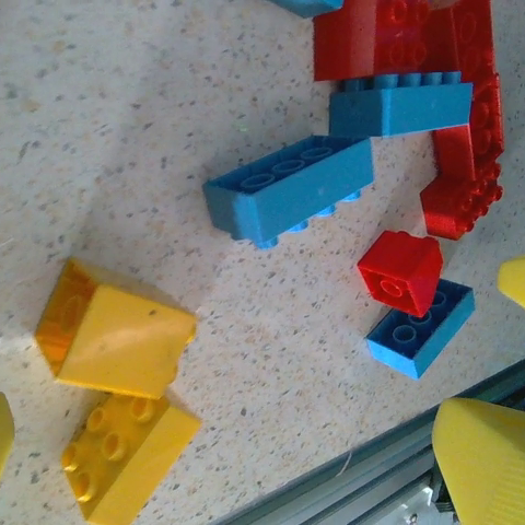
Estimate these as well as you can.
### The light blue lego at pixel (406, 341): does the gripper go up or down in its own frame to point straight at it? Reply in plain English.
It's down.

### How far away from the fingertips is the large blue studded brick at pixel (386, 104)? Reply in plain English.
That's about 14.2 cm.

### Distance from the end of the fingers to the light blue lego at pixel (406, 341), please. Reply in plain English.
The gap is 19.1 cm.

